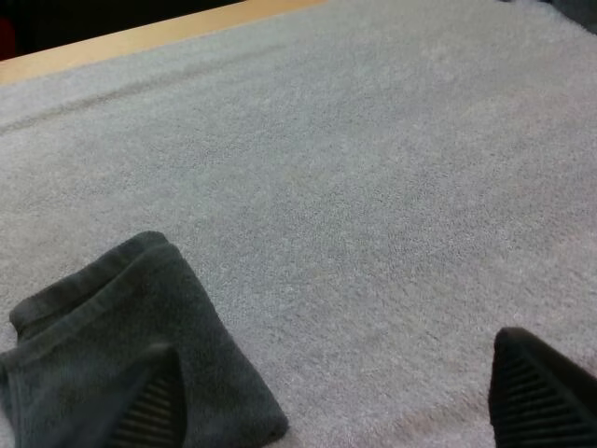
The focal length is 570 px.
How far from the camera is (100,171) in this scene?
386 mm

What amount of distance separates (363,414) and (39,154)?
0.29 metres

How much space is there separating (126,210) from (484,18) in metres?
0.33

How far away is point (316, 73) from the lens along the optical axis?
17.32 inches

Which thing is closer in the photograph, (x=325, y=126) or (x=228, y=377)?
(x=228, y=377)

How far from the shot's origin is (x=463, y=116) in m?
0.40

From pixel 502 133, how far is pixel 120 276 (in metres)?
0.26

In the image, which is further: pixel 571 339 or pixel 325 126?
pixel 325 126

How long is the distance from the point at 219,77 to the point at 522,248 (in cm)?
26.2

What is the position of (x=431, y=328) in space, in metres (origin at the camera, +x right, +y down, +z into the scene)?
(0.062, 0.048, 0.287)

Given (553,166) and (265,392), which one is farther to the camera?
(553,166)

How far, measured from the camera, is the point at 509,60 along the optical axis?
1.429 feet

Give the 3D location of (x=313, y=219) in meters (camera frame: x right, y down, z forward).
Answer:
(0.004, -0.008, 0.343)

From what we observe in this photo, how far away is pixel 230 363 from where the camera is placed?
0.27 metres

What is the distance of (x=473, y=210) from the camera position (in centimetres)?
34.0

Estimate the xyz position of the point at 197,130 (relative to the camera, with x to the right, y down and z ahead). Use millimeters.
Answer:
(-79, -74, 406)

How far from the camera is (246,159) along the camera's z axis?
1.253 ft

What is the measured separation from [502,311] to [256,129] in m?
0.21

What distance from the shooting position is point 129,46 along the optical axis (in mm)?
483

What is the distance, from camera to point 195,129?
0.41 metres

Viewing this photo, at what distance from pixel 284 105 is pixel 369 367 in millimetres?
218
